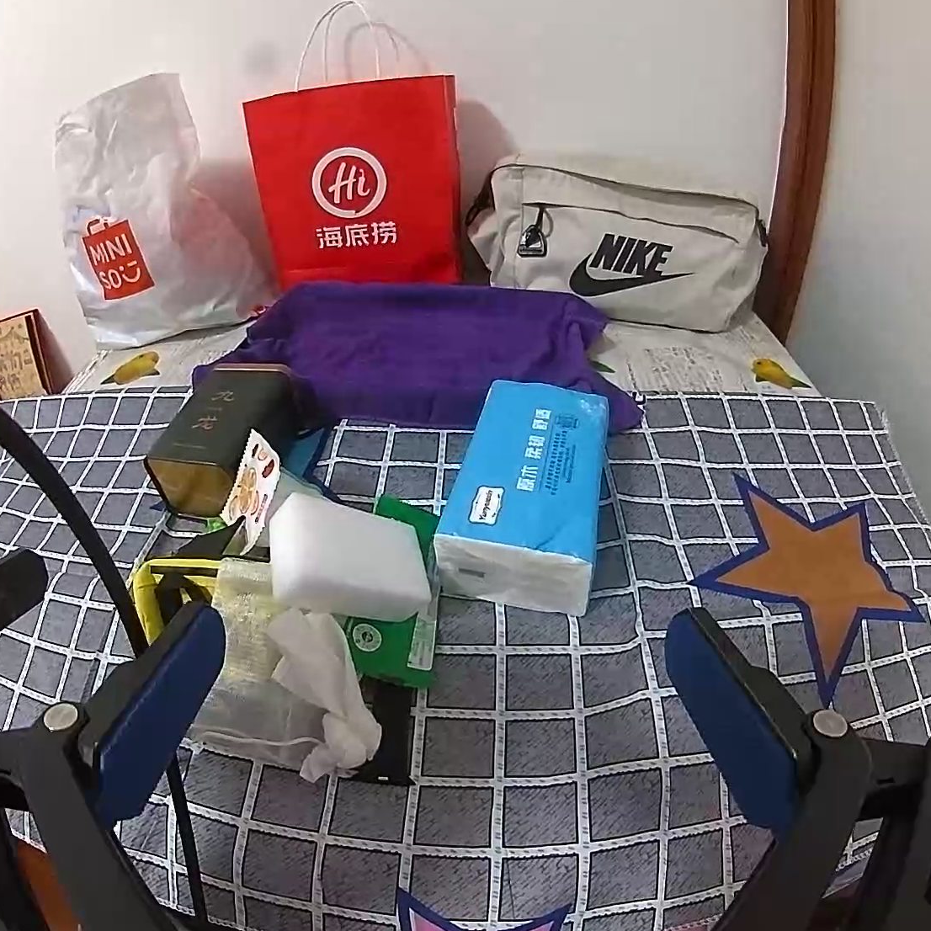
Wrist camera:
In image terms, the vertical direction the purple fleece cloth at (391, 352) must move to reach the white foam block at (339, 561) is down.
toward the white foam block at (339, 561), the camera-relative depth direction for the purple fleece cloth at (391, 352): closer
